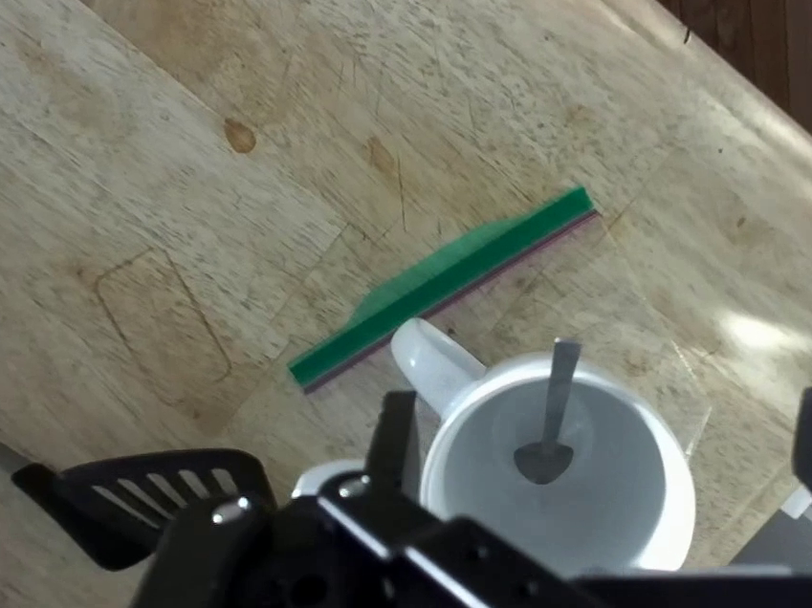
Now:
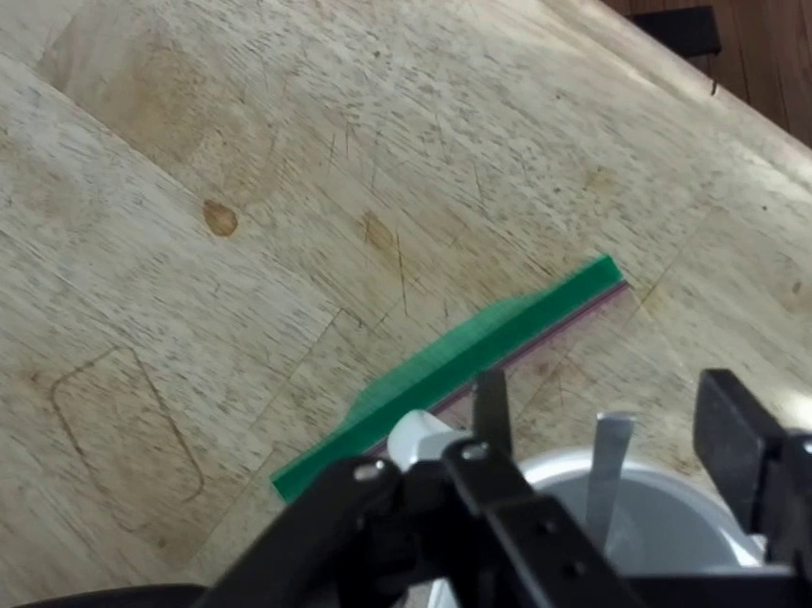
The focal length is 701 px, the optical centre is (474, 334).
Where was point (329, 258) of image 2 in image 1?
[338, 178]
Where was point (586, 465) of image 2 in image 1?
[547, 373]
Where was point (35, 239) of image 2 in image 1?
[73, 148]
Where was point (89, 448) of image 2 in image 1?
[131, 335]
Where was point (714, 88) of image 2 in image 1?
[687, 36]
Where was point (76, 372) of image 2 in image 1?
[117, 269]
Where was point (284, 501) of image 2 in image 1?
[299, 384]
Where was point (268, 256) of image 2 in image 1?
[283, 173]
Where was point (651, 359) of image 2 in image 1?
[612, 278]
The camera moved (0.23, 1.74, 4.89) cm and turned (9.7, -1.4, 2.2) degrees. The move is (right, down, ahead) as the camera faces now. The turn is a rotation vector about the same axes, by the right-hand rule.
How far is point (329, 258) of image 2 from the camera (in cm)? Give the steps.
In image 1: (338, 178)
Lens distortion: small
Without the rotation = (338, 178) rotated by (-9.7, 1.4, -2.2) degrees = (355, 304)
Parallax in y = 304 - 258 = 46 px
Pixels from centre = 304 - 334 = -30 px
Depth = (focal length * move down - pixels from centre * move ahead) / parallax = (701 * 1.74 - (-30) * 4.89) / 46 = (1219.74 - (-146.7)) / 46 = 1366.44 / 46 = 29.7 cm
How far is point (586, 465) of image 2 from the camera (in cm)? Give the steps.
In image 1: (547, 373)
Lens distortion: small
Without the rotation = (547, 373) rotated by (-9.7, 1.4, -2.2) degrees = (570, 491)
Parallax in y = 491 - 465 = 26 px
Pixels from centre = 491 - 334 = 157 px
Depth = (focal length * move down - pixels from centre * move ahead) / parallax = (701 * 1.74 - 157 * 4.89) / 26 = (1219.74 - 767.73) / 26 = 452.01 / 26 = 17.4 cm
